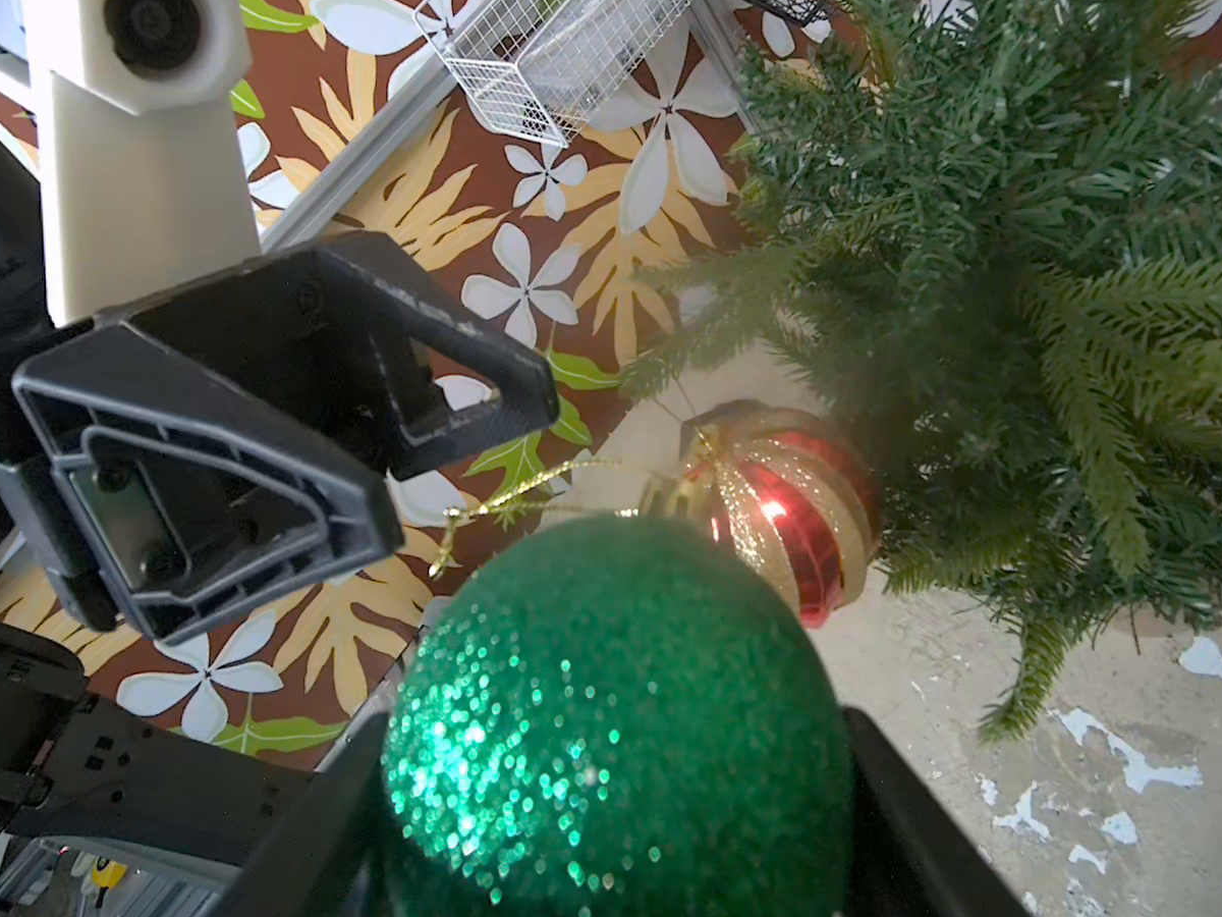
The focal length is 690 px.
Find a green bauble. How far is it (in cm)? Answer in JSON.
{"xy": [617, 764], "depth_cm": 6.7}
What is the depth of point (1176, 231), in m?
0.22
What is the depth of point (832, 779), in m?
0.07
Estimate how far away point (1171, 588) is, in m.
0.24
